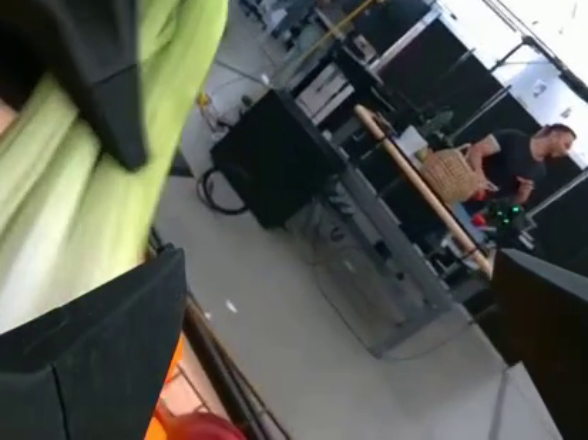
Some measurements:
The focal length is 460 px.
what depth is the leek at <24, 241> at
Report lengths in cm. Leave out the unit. 13
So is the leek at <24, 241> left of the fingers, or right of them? left
